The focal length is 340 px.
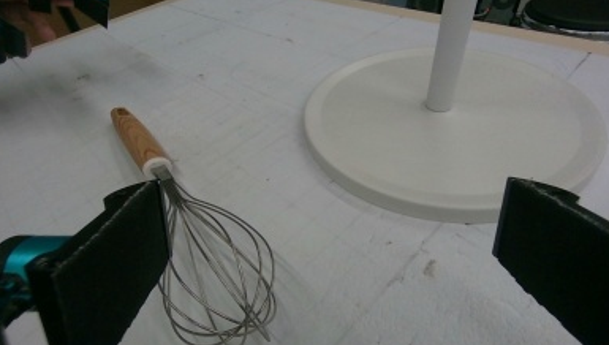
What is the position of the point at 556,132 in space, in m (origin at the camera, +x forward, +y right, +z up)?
(0.234, 0.168, 0.027)

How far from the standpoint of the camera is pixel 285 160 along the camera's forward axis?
0.25 meters

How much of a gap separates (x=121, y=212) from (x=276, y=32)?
420 mm

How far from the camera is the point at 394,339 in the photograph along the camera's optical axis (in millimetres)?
151

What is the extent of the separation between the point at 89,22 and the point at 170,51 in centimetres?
161.5

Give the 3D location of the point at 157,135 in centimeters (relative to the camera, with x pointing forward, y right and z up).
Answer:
(29.8, -13.0, 3.3)

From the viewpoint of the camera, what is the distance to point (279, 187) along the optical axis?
23.2 centimetres

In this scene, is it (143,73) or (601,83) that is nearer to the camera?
(601,83)

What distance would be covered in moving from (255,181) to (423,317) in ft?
0.44

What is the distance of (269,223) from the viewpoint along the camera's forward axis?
209mm

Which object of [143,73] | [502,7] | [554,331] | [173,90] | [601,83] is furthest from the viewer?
[502,7]

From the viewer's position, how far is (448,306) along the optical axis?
159mm

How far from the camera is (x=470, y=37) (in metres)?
0.37

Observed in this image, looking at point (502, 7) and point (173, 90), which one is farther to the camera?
point (502, 7)

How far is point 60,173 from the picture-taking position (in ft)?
0.89

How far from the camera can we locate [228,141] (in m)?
0.28

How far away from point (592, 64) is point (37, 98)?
565mm

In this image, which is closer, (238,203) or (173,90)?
(238,203)

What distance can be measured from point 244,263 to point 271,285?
22 millimetres

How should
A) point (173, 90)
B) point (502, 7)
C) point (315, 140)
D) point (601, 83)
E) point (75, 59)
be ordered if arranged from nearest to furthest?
point (315, 140) < point (601, 83) < point (173, 90) < point (75, 59) < point (502, 7)

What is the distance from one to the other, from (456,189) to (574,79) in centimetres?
19.7

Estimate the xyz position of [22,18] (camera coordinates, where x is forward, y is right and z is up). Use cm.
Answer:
(34.0, -28.8, 15.7)

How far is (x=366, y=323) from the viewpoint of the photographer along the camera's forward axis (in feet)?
0.52
